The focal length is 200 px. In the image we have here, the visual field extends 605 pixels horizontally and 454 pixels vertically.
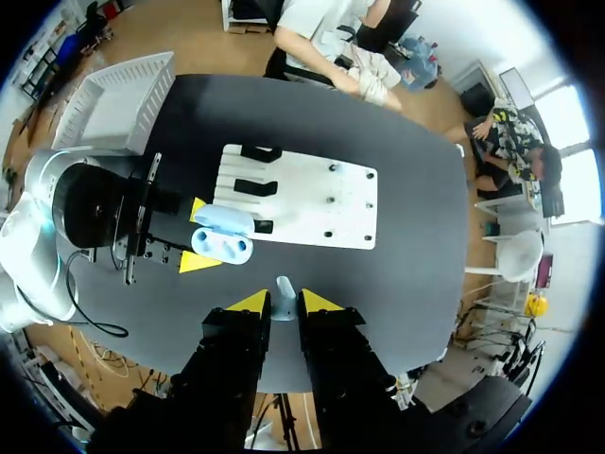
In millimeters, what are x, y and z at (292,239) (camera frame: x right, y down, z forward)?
(2, 32, 334)

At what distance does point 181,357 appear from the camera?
0.932 feet

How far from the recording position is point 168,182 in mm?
314

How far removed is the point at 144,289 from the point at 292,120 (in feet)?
1.439

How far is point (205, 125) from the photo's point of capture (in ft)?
1.091

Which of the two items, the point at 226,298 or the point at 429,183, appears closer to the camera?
the point at 226,298

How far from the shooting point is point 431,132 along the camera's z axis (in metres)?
0.429

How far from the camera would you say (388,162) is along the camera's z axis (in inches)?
15.23

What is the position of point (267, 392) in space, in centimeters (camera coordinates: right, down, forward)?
(-5.0, 36.0, 30.4)

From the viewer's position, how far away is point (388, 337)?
35.5 centimetres

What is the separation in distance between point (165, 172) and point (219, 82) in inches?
9.07

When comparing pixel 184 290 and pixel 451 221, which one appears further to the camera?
pixel 451 221

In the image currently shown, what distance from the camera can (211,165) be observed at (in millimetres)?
329

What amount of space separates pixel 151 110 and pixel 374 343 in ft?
2.223

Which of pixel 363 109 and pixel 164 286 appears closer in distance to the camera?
pixel 164 286

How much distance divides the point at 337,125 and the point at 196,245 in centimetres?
35.8

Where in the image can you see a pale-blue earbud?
[283, 292]

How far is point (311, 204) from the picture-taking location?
34.4 centimetres
